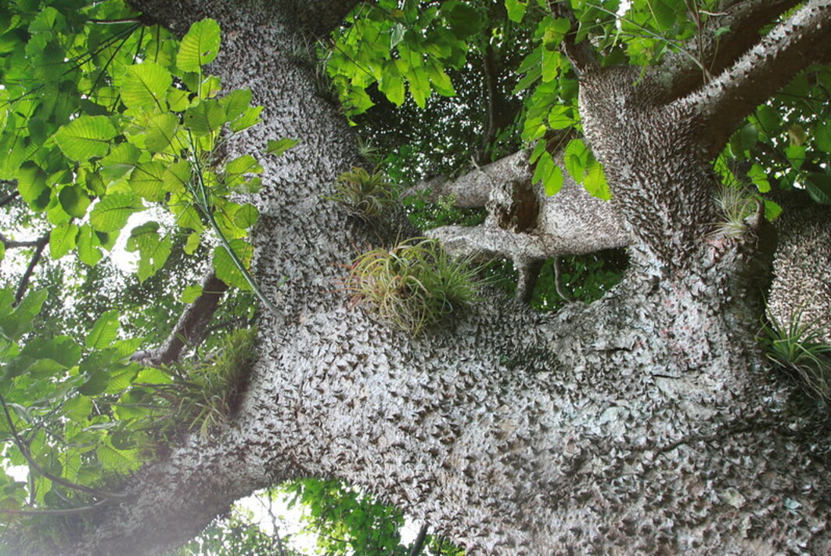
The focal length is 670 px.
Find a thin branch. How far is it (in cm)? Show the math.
Location: (188, 324)
Edge pixels: (154, 366), (224, 282)
Apparent size = √((224 - 154)² + (366 - 282)²) = 109 px
True size ≈ 34.7 cm
Depth = focal length · true size / apparent size = 670 · 34.7 / 109 = 213.3 cm
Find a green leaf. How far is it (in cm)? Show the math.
Location: (85, 137)
Edge pixels: (58, 145), (115, 129)
Apparent size = √((115 - 58)² + (145 - 129)²) = 59 px
True size ≈ 14.9 cm
Depth = focal length · true size / apparent size = 670 · 14.9 / 59 = 169.2 cm
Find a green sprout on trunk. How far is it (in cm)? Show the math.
Location: (413, 284)
Edge pixels: (348, 281), (474, 286)
Apparent size = √((474 - 348)² + (286 - 281)²) = 126 px
True size ≈ 29.1 cm
Depth = focal length · true size / apparent size = 670 · 29.1 / 126 = 154.7 cm
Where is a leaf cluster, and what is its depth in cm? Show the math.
Location: (365, 193)
Edge pixels: (335, 186), (397, 200)
Apparent size = √((397 - 335)² + (200 - 186)²) = 64 px
True size ≈ 16.8 cm
Depth = focal length · true size / apparent size = 670 · 16.8 / 64 = 175.9 cm
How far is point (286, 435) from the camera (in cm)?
159.7
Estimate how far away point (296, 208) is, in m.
1.818
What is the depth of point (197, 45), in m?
1.711
